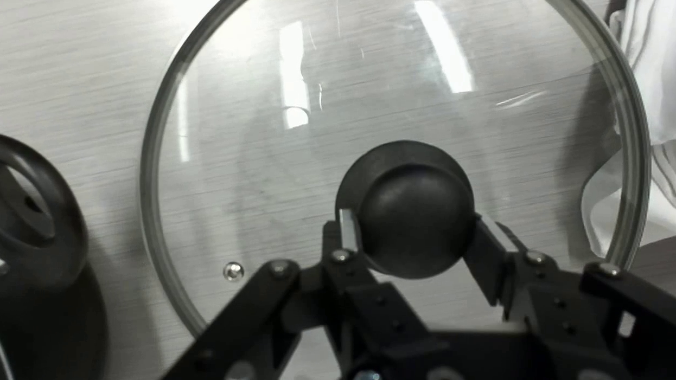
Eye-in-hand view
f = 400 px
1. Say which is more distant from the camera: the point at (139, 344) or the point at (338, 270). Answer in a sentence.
My answer is the point at (139, 344).
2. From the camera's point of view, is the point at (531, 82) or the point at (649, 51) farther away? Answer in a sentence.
That's the point at (531, 82).
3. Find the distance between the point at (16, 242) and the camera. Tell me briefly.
About 18.5 centimetres.
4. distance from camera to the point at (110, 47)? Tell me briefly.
Somewhere near 27.6 centimetres.
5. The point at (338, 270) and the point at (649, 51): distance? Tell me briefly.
Roughly 22.2 centimetres.
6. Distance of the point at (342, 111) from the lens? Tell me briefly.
27.6 centimetres or so.
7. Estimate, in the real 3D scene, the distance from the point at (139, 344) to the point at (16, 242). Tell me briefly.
Around 15.5 centimetres, point to point.
